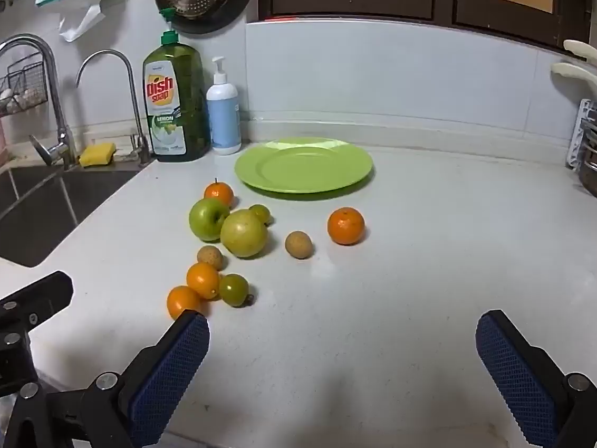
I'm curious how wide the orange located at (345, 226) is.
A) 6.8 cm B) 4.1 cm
B)
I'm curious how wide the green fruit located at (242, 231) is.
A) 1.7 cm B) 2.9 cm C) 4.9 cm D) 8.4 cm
C)
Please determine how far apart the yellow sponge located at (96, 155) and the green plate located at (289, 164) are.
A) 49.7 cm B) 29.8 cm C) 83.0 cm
A)
